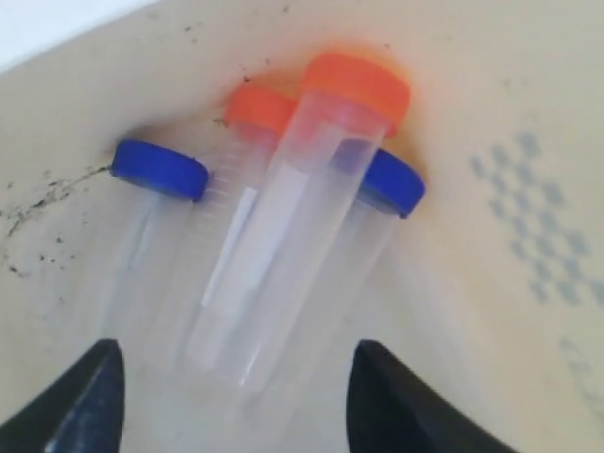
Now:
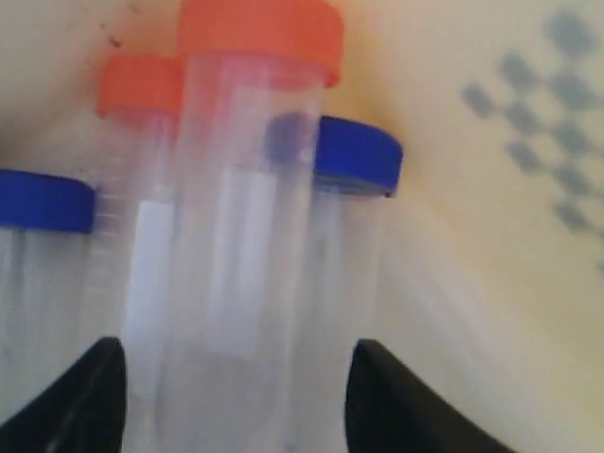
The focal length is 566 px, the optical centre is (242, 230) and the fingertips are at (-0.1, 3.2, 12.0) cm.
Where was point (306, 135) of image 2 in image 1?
[363, 163]
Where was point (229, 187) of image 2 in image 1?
[304, 188]
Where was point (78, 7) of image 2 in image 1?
[232, 55]
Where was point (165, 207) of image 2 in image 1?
[256, 194]
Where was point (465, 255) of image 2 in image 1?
[452, 271]
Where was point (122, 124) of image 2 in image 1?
[240, 132]
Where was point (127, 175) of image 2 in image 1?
[237, 167]
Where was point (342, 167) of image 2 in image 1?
[380, 188]
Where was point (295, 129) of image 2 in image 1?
[356, 156]
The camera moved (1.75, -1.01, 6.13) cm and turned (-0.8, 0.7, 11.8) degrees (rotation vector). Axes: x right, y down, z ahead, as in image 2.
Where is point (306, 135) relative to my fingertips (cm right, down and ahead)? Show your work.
Match in image 1: (363, 163)
Lens distortion: small
Without the rotation = (363, 163) rotated by (0.8, -0.7, -11.8) degrees = (339, 133)
Shift in x = 339 - 306 = 33 px
Pixels from centre = 339 - 242 = 97 px
Depth = (focal length × move right - pixels from centre × move ahead) / shift = (566 × 1.75 - 97 × 6.13) / 33 = (990.5 - 594.61) / 33 = 395.89 / 33 = 12.0 cm
Right of the camera = (x - centre x) × depth / focal length = (306 - 242) × 12.0 / 566 = 1.4 cm
Down from the camera = (y - centre y) × depth / focal length = (135 - 230) × 12.0 / 566 = -2.0 cm
Offset = (right, down, depth) - fingertips = (1.4, -2.0, 12.0) - (-0.1, 3.2, 12.0) = (1.5, -5.2, 0.0) cm
If I closed now, would that point be between the fingertips? no
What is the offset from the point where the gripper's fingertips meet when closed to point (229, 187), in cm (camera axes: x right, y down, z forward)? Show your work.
Match in image 1: (304, 188)
Lens distortion: small
Without the rotation = (304, 188) rotated by (0.8, -0.7, -11.8) degrees = (286, 169)
Shift in x = 286 - 229 = 57 px
Pixels from centre = 286 - 242 = 44 px
Depth = (focal length × move right - pixels from centre × move ahead) / shift = (566 × 1.75 - 44 × 6.13) / 57 = (990.5 - 269.72) / 57 = 720.78 / 57 = 12.6 cm
Right of the camera = (x - centre x) × depth / focal length = (229 - 242) × 12.6 / 566 = -0.3 cm
Down from the camera = (y - centre y) × depth / focal length = (187 - 230) × 12.6 / 566 = -1.0 cm
Offset = (right, down, depth) - fingertips = (-0.3, -1.0, 12.6) - (-0.1, 3.2, 12.0) = (-0.2, -4.2, 0.6) cm
If I closed now, would that point be between the fingertips? no
